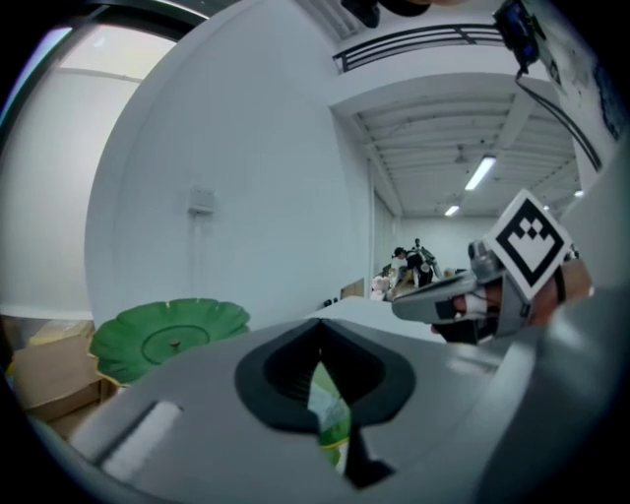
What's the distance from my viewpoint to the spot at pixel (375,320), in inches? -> Depth: 24.8 inches.
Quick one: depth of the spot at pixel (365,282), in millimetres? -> 1855 millimetres.
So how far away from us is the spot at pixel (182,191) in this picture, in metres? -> Maybe 0.372 metres.
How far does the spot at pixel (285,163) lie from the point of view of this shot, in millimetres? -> That's 731 millimetres.
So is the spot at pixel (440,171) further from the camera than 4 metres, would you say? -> No.
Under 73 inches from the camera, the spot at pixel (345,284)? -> Yes.
